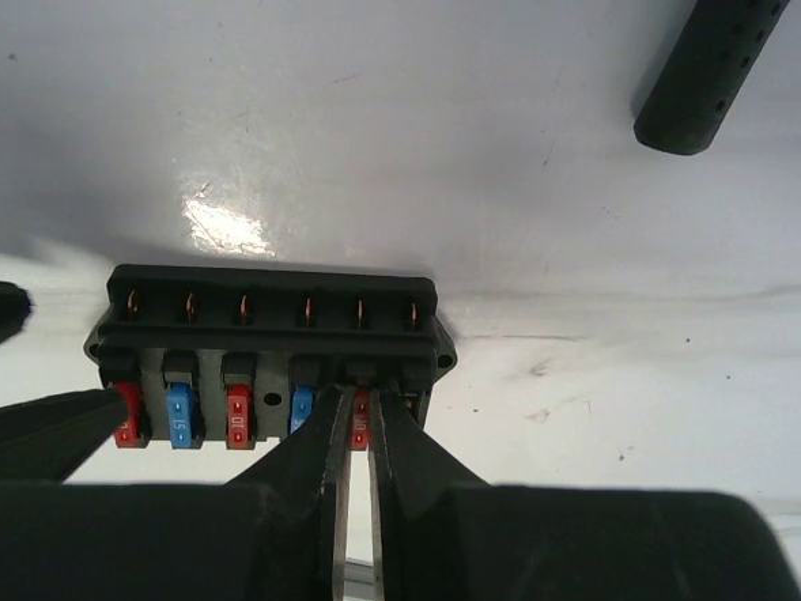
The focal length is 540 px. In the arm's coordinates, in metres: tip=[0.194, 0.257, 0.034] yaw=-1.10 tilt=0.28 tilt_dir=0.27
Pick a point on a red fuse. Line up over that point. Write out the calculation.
Red fuse: pixel (240, 393)
Spot straight below the gripper: (349, 394)
Gap right in the image: about -0.028 m
Gap up in the image: about 0.007 m
Image right, in the arm's axes = (cos(yaw), sin(yaw)) = (cos(-1.10), sin(-1.10)) = (0.454, -0.891)
Image up, in the arm's axes = (-sin(yaw), cos(yaw)) = (0.891, 0.454)
Move = gap right * image right + gap up * image up = -0.028 * (0.454, -0.891) + 0.007 * (0.891, 0.454) = (-0.006, 0.028) m
New position = tip + move = (0.194, 0.257) + (-0.006, 0.028) = (0.188, 0.285) m
Length of the move = sqrt((-0.006)^2 + 0.028^2) = 0.029 m
Lined up already (within 0.02 m)? 0.029 >= 0.02, so no
